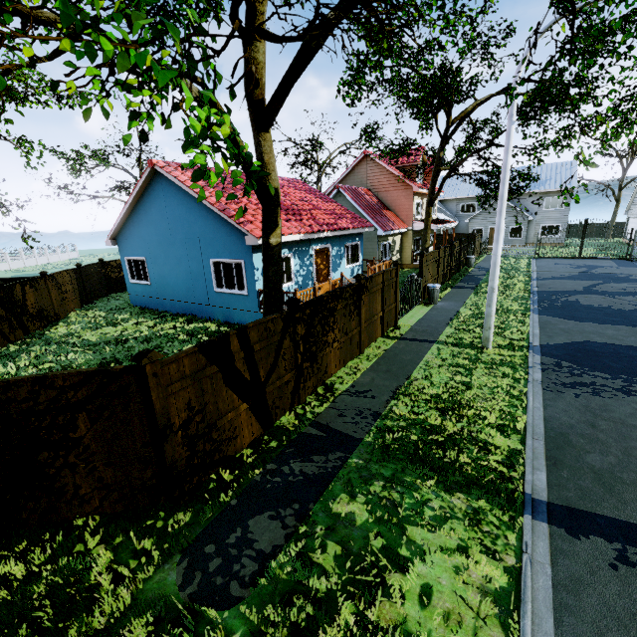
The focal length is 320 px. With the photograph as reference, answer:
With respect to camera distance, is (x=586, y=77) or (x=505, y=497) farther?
(x=586, y=77)

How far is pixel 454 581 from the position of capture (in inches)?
156

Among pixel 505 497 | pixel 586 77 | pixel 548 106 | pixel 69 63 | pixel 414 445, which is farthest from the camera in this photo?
pixel 548 106

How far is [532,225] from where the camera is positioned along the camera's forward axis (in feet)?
124

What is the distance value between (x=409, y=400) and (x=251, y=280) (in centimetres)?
776

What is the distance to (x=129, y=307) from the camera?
721 inches

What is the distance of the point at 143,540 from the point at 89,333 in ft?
37.1

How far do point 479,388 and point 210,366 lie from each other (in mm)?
6739

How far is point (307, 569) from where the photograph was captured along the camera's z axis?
4.03 metres

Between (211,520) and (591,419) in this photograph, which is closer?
(211,520)

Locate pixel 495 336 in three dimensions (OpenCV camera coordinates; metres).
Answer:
(6.47, 0.67, 11.66)

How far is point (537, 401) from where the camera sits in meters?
7.70

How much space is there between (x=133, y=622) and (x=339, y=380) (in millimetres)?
6179

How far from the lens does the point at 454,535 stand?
452cm

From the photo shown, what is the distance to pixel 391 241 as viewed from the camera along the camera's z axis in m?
25.0

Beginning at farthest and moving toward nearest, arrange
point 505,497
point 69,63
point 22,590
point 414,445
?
1. point 414,445
2. point 505,497
3. point 22,590
4. point 69,63

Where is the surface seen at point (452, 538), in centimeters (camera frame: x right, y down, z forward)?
(188, 310, 448)

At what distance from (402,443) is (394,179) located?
79.8 feet

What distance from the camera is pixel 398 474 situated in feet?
18.3

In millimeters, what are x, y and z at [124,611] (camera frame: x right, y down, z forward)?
(-2324, 3519, 3824)

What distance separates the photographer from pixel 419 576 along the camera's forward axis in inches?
157

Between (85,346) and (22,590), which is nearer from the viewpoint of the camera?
(22,590)

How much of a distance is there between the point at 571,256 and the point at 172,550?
38.3 metres
